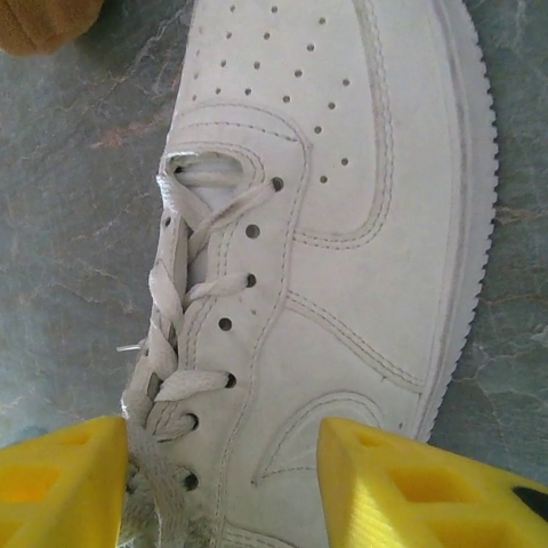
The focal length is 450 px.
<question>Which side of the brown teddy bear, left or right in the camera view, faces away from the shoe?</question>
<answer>left</answer>
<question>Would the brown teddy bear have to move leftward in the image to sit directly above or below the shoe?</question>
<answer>no</answer>
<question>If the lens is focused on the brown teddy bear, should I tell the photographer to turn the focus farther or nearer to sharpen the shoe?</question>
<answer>nearer</answer>
